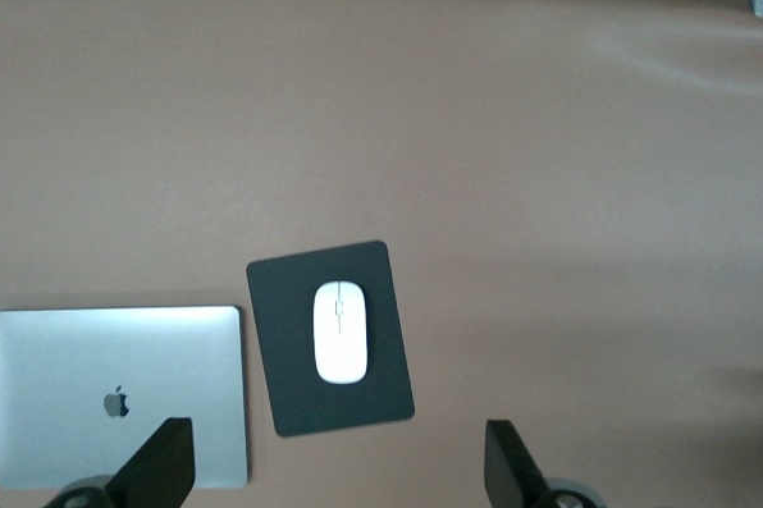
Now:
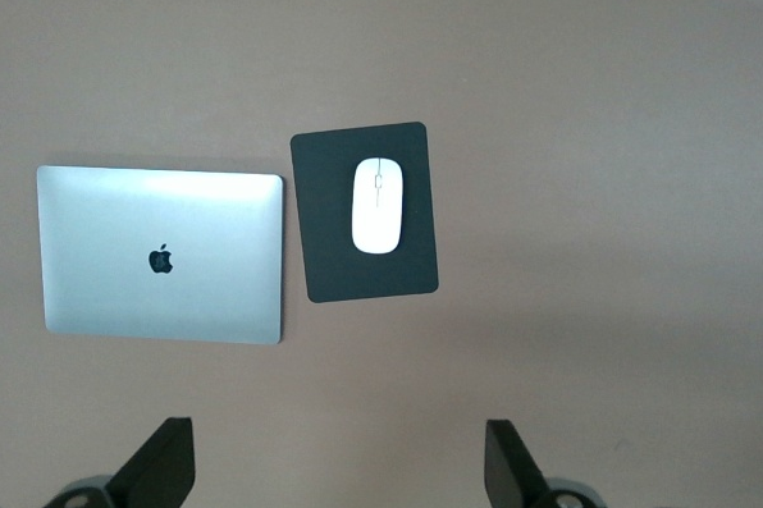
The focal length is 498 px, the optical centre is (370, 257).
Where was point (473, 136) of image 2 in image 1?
[437, 251]
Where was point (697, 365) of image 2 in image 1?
[713, 482]
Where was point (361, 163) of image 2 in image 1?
[320, 288]
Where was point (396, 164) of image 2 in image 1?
[357, 287]
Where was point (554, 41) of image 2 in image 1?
[513, 148]
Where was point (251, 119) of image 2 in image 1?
[204, 250]
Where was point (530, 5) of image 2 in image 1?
[484, 114]
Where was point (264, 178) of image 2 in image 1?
[219, 310]
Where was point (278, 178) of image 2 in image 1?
[234, 309]
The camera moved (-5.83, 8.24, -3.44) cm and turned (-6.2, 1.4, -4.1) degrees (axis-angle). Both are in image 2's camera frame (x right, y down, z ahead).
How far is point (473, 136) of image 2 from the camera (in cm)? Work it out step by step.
Same point in image 1: (437, 251)
Lens distortion: small
With the camera's turn undone = (437, 251) rotated by (6.2, -1.4, 4.1) degrees = (427, 201)
Disparity in y = 201 - 136 = 65 px
Pixels from centre = 201 - 257 = -56 px
Depth = (focal length × move down - pixels from centre × move ahead) / disparity = (498 × 8.24 - (-56) × (-3.44)) / 65 = (4103.52 - 192.64) / 65 = 3910.88 / 65 = 60.2 cm
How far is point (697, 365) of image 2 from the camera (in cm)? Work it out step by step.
Same point in image 1: (713, 482)
Lens distortion: small
With the camera's turn undone = (713, 482) rotated by (6.2, -1.4, 4.1) degrees = (667, 439)
Disparity in y = 439 - 365 = 74 px
Pixels from centre = 439 - 257 = 182 px
Depth = (focal length × move down - pixels from centre × move ahead) / disparity = (498 × 8.24 - 182 × (-3.44)) / 74 = (4103.52 - (-626.08)) / 74 = 4729.6 / 74 = 63.9 cm
